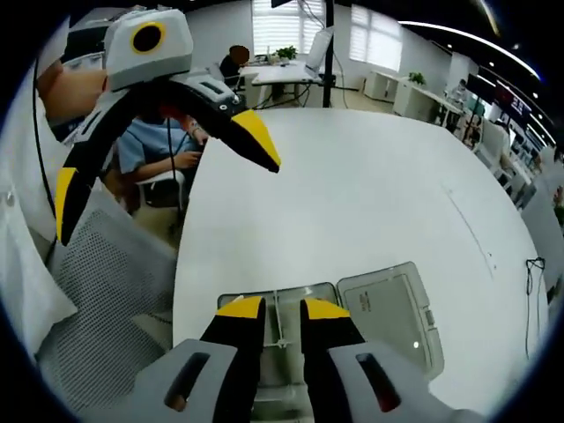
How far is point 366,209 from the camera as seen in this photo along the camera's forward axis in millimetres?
289

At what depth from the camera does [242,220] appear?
27.8cm

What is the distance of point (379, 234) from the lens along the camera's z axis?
25.6 cm

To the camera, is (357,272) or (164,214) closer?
(357,272)

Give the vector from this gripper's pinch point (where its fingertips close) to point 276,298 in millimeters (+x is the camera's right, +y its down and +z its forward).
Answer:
(-10, 21, 50)

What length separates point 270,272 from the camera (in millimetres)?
226

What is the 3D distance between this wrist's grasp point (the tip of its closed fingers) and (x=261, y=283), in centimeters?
9.8

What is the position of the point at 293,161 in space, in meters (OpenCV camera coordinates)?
(0.024, -0.112, 0.373)

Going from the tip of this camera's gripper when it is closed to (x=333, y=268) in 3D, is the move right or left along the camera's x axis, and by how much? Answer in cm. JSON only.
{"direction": "right", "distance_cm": 6.1}

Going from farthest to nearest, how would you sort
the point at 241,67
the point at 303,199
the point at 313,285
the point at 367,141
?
1. the point at 241,67
2. the point at 367,141
3. the point at 303,199
4. the point at 313,285

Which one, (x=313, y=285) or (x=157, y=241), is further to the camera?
(x=157, y=241)

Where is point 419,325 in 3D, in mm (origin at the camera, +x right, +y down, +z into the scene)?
(159, 127, 144)

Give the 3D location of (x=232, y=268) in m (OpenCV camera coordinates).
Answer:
(-0.065, 0.068, 0.229)

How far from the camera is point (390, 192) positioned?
1.030ft

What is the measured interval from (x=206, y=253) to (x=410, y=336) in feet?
0.924

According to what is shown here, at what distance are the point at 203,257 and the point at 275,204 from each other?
5.43 inches

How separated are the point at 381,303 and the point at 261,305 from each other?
0.476 feet

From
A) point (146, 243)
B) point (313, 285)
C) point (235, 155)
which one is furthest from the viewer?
point (235, 155)

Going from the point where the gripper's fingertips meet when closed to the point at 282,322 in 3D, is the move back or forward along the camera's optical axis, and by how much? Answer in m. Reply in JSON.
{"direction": "forward", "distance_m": 0.059}

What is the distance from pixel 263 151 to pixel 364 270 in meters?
0.195

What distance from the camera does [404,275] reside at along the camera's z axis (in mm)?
183

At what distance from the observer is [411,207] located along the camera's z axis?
0.948ft

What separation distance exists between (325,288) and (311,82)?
693 mm

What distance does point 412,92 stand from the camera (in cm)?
223.3

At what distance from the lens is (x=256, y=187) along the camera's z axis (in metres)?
0.325

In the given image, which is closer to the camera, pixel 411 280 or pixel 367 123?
pixel 411 280

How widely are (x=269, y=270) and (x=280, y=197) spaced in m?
0.128
